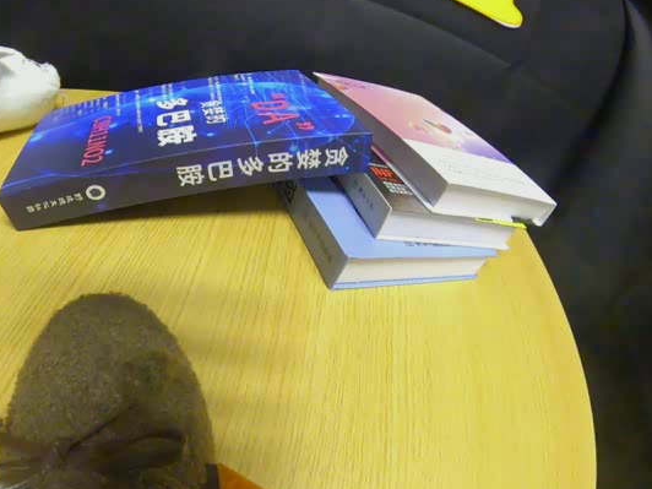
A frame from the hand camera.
<question>How far back from the lens is pixel 320,200?</question>
<answer>0.310 meters</answer>
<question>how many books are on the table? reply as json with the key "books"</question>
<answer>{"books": 4}</answer>
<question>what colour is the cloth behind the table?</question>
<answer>black</answer>
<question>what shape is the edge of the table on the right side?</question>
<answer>curved, like part of a circle</answer>
